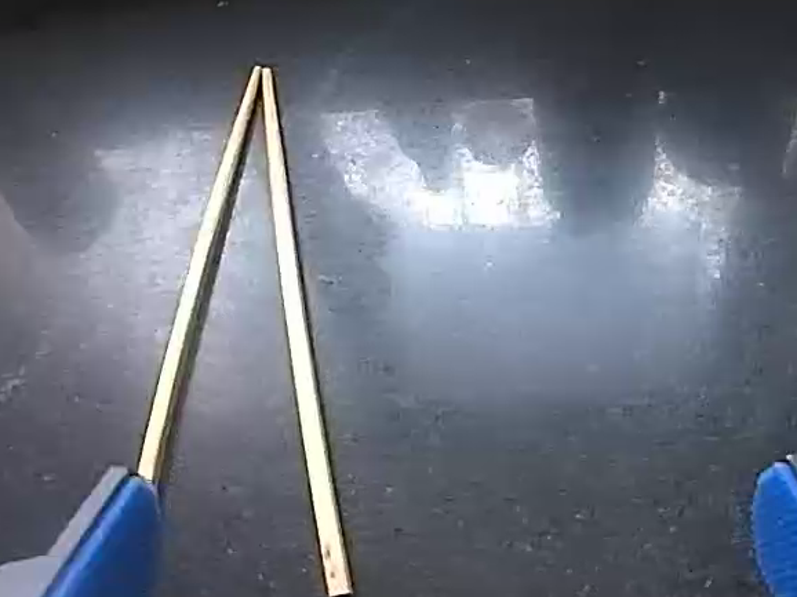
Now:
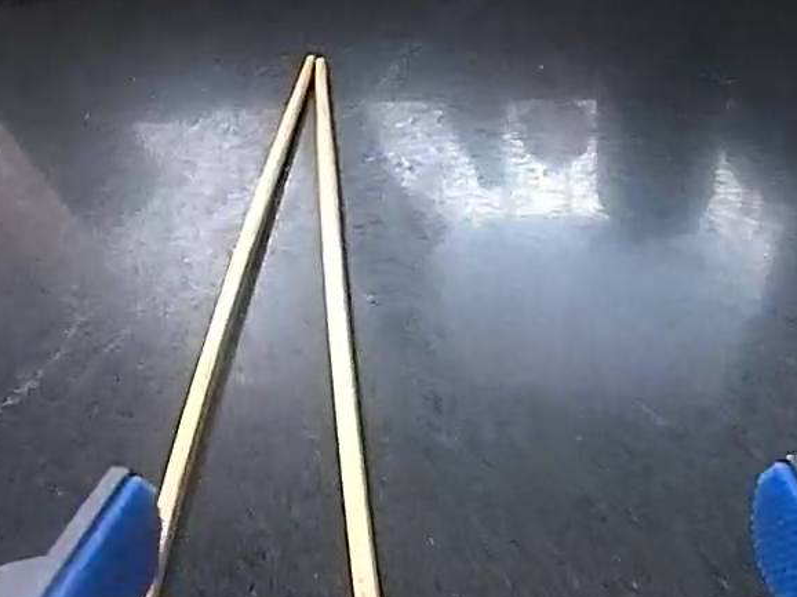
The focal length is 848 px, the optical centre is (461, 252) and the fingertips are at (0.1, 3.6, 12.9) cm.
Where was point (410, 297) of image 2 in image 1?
[361, 278]
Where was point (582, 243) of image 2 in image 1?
[521, 219]
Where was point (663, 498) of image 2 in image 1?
[606, 439]
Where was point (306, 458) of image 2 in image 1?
[271, 426]
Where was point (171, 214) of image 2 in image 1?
[137, 218]
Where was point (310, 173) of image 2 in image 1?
[262, 172]
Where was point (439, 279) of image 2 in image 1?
[386, 259]
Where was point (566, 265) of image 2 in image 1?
[507, 240]
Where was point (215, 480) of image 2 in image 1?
[189, 454]
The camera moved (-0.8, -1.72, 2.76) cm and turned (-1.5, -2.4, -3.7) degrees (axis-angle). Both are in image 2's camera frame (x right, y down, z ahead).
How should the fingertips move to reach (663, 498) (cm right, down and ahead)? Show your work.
In image 1: (606, 439)
Lens distortion: too large to triangulate
Depth ≈ 24.3 cm
Right of the camera ≈ 6.1 cm
Down from the camera ≈ 7.4 cm
From the fingertips = (right, down, depth) − fingertips = (6.1, 7.4, 24.3) − (0.1, 3.6, 12.9) = (6.0, 3.8, 11.4) cm
Would the fingertips close on that exact spot? no
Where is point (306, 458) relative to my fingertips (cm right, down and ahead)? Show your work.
In image 1: (271, 426)
Lens distortion: small
Corrected for the turn = (271, 426) rotated by (1.5, 2.4, 3.7) degrees = (299, 390)
Disparity in y = 390 − 458 = -68 px
Pixels from centre = 390 − 252 = 138 px
Depth = (focal length × move down − pixels from centre × move ahead) ÷ disparity = (848 × (-1.72) − 138 × 2.76) ÷ (-68) = (-1458.56 − 380.88) ÷ (-68) = -1839.44 ÷ (-68) = 27.1 cm
Right of the camera ≈ -5.1 cm
Down from the camera ≈ 6.8 cm
From the fingertips = (right, down, depth) − fingertips = (-5.1, 6.8, 27.1) − (0.1, 3.6, 12.9) = (-5.2, 3.2, 14.2) cm
Would the fingertips close on that exact spot? no
